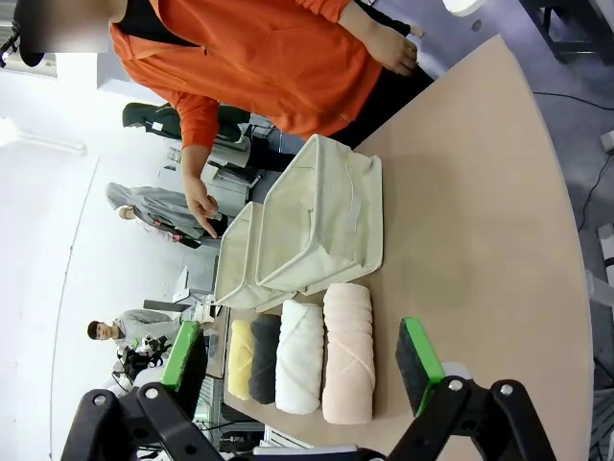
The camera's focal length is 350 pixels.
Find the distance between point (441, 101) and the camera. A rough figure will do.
50 cm
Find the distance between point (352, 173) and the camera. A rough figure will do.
59 cm
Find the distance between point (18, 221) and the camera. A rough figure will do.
372 cm
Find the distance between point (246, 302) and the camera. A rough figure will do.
87 cm
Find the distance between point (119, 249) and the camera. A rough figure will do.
458 cm
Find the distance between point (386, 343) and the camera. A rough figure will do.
50 cm
